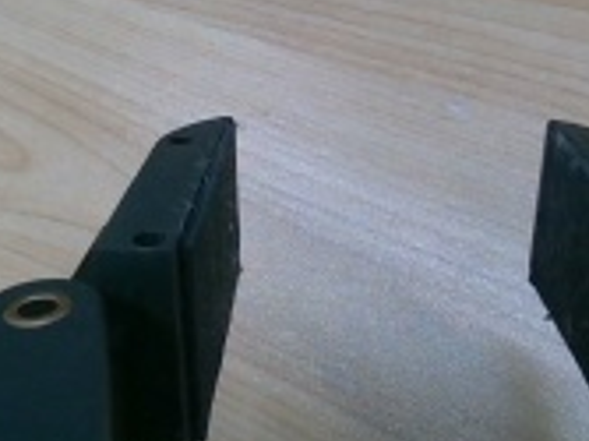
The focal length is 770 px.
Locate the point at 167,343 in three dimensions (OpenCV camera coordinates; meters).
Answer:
(-0.012, 0.012, 0.074)

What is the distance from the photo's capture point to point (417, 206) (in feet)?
0.449

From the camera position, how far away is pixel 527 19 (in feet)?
0.513

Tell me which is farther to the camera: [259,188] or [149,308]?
[259,188]

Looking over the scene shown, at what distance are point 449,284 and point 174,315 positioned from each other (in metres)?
0.066

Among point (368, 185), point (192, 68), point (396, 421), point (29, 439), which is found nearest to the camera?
point (29, 439)

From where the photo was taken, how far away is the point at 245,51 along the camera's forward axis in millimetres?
164

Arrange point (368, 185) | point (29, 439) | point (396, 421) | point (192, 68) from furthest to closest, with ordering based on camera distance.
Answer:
point (192, 68) → point (368, 185) → point (396, 421) → point (29, 439)

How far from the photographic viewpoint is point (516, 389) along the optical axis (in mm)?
118

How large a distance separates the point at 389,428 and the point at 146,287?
0.192 ft

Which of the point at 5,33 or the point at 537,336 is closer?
the point at 537,336

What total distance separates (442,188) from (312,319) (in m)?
0.034

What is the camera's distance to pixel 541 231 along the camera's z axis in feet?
0.327

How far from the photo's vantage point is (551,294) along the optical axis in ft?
0.323

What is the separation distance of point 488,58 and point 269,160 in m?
0.049

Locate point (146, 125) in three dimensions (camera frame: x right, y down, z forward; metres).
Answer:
(-0.030, -0.020, 0.157)

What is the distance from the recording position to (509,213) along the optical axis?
0.133 meters

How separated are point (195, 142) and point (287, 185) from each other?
0.163ft

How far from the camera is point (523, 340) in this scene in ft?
0.398

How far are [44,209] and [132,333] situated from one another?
3.29 inches

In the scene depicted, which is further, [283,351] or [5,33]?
[5,33]

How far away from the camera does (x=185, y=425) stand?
7.8cm

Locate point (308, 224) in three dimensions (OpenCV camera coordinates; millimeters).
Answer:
(3, 0, 139)
